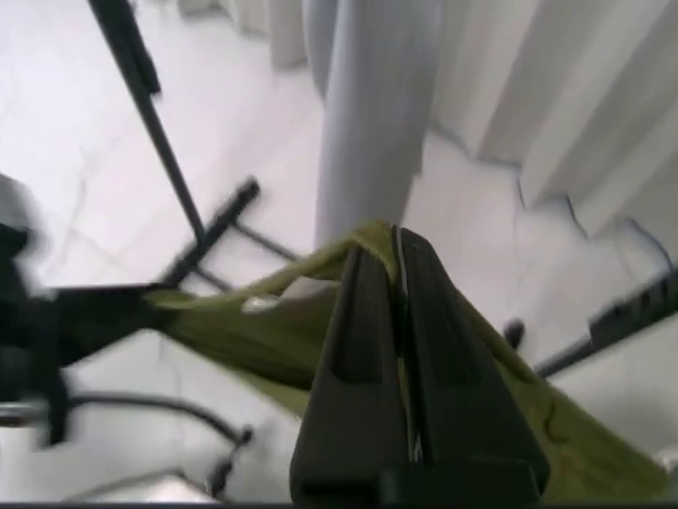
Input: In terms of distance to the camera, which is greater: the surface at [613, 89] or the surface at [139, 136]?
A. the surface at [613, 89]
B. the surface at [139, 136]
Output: B.
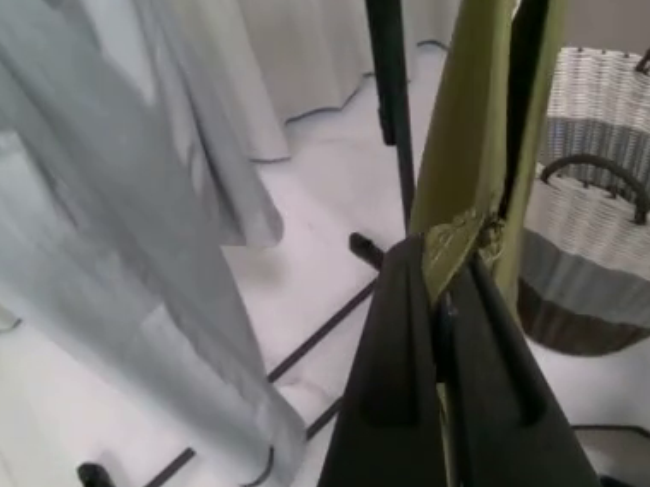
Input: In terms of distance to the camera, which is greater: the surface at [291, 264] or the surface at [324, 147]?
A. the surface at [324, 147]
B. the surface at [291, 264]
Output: A.
